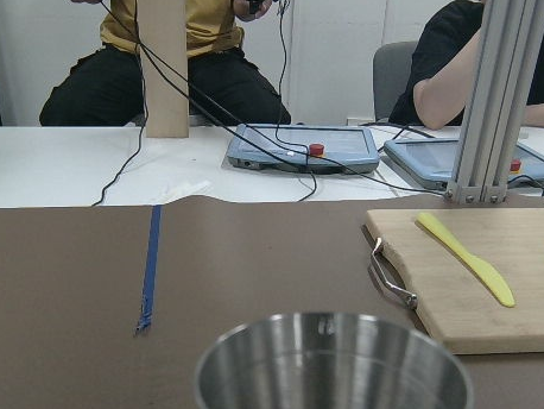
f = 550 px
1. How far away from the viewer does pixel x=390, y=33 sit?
approximately 100.3 in
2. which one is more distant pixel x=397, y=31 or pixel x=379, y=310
pixel x=397, y=31
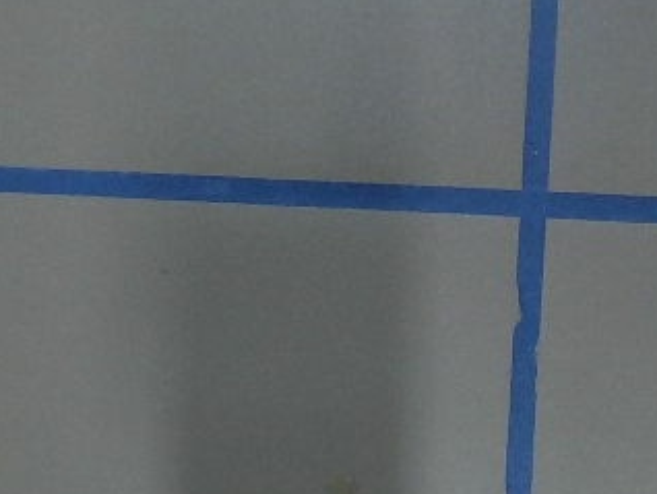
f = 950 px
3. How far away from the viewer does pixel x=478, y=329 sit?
approximately 13.9 in
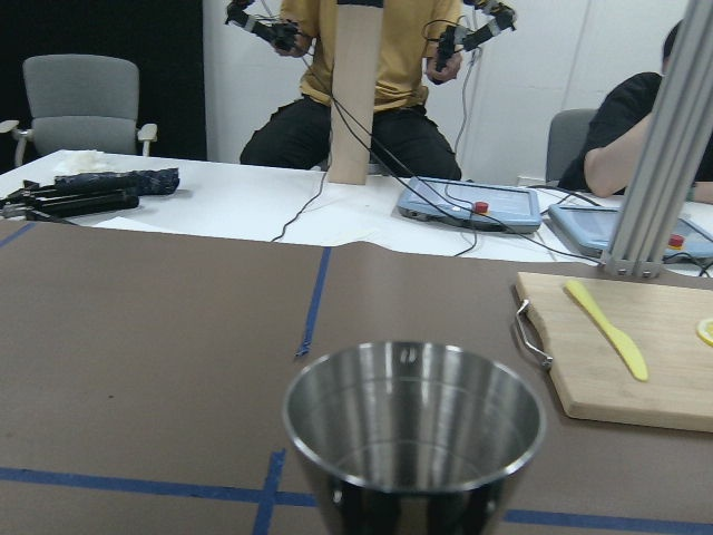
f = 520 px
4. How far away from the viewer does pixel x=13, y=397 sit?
approximately 16.1 in
